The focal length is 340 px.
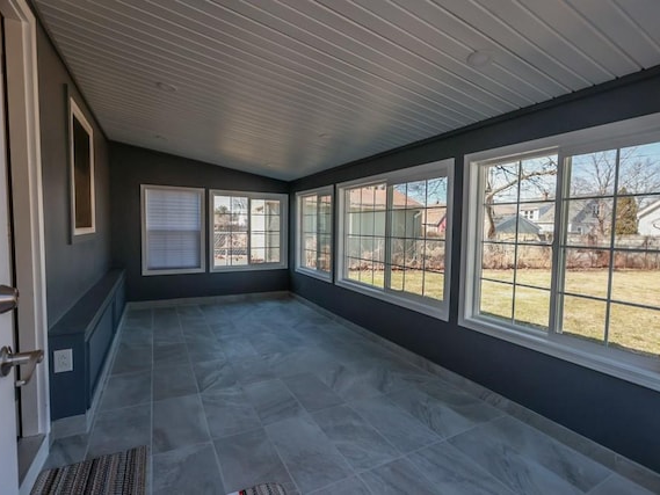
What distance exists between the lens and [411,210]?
3.84 m

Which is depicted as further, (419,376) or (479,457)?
(419,376)

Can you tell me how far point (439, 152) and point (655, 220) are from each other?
1.78 meters

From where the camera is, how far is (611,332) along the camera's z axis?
7.12 ft

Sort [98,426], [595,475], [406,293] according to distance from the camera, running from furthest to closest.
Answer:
1. [406,293]
2. [98,426]
3. [595,475]

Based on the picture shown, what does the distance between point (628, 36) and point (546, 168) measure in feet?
3.32

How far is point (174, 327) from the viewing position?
476cm

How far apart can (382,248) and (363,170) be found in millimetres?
1057

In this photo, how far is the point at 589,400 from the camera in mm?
2191

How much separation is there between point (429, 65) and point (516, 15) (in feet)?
1.87

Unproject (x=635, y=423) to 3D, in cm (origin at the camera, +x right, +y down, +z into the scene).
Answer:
(179, 103, 199)

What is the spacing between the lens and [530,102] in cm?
243

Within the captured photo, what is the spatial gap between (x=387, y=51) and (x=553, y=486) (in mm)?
2640

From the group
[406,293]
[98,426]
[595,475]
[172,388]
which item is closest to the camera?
[595,475]

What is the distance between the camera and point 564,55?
184 centimetres

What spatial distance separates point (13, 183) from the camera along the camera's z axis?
196 cm

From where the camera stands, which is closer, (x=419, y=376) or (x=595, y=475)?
(x=595, y=475)

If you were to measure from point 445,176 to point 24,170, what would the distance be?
317 cm

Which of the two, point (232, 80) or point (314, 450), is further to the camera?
point (232, 80)

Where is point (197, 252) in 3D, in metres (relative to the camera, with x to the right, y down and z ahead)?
(-2.34, 0.08, 6.13)

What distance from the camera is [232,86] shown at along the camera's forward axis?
2737 millimetres

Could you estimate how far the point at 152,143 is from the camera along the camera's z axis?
5175 mm

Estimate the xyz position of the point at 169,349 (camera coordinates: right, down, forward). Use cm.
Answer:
(-182, 116, 395)
